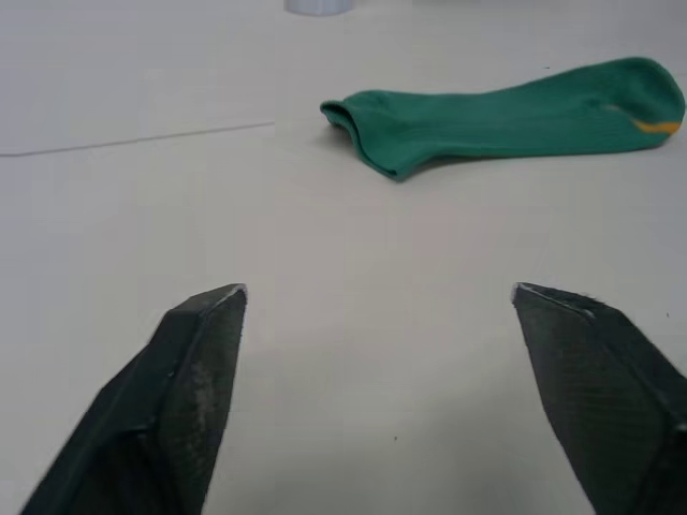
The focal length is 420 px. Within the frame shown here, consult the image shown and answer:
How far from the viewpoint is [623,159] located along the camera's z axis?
225mm

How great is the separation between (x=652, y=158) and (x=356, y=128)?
0.158 meters

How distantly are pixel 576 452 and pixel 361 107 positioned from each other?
196 mm

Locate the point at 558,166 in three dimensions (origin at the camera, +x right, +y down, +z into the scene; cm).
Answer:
(11.1, -4.6, 21.9)

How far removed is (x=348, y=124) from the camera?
0.228 meters

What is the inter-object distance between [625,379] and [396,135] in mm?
189

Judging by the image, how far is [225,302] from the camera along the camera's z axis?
0.279 feet

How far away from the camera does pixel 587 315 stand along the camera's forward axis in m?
0.074

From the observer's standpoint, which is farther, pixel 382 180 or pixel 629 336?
pixel 382 180

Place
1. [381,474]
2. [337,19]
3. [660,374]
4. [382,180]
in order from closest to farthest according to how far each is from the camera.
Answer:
[660,374] → [381,474] → [382,180] → [337,19]

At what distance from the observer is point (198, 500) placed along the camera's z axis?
6.8cm

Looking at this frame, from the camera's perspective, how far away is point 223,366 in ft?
0.264

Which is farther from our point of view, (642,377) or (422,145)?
(422,145)

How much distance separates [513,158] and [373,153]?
7.5cm

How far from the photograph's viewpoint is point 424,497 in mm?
95

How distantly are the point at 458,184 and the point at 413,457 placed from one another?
13.9 cm

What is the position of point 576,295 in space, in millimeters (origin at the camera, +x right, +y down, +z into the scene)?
(46, 8, 83)

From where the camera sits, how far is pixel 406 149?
22.4 cm

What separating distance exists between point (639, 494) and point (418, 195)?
0.152m

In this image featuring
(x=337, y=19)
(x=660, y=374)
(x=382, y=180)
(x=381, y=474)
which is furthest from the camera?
(x=337, y=19)

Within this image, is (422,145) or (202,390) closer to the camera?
(202,390)

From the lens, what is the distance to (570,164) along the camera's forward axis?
0.221m

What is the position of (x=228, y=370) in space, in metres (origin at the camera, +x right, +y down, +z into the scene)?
(-0.023, 0.023, 0.084)
